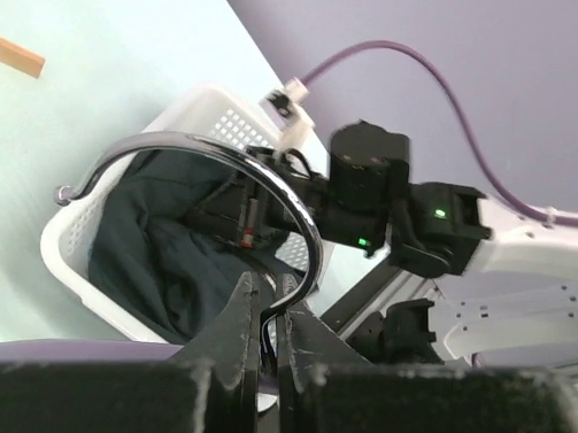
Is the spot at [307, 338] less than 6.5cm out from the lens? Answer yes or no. No.
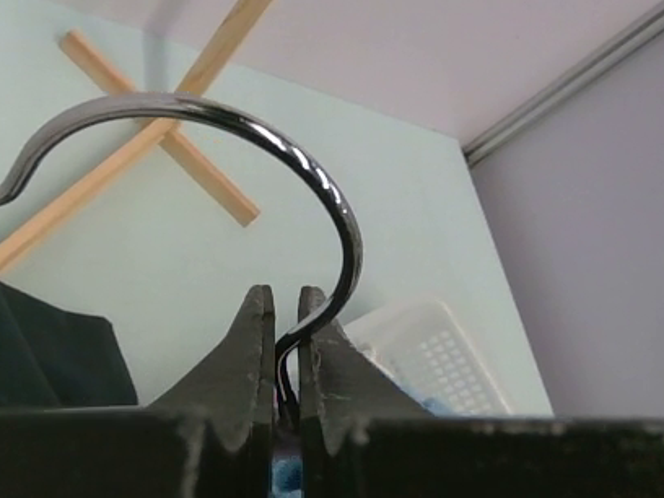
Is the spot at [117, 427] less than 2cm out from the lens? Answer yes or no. No.
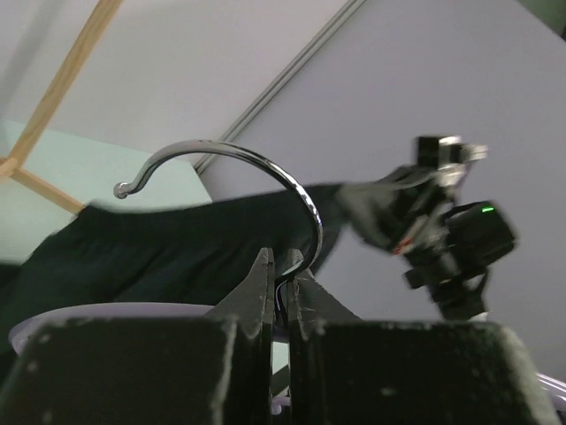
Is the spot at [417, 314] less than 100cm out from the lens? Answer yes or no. Yes.
